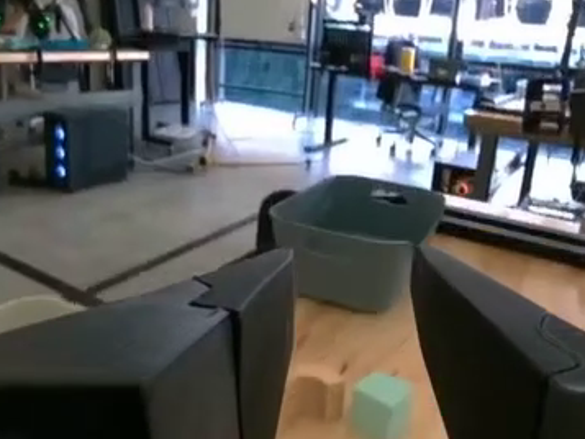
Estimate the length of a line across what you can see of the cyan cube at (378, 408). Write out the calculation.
Actual span: about 3.9 cm
Endpoints: (351, 407), (410, 411)
Apparent span = sqrt((410 - 351)^2 + (411 - 407)^2) = 59 px
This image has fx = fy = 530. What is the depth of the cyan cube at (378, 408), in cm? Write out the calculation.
Distance from the camera = focal length * actual span / apparent span = 530 * 3.9 / 59 = 35.0 cm
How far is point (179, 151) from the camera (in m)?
4.07
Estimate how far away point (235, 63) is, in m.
5.11
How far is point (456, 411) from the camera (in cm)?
8.2
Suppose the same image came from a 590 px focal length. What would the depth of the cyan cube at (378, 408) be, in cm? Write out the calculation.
Distance from the camera = focal length * actual span / apparent span = 590 * 3.9 / 59 = 39.0 cm
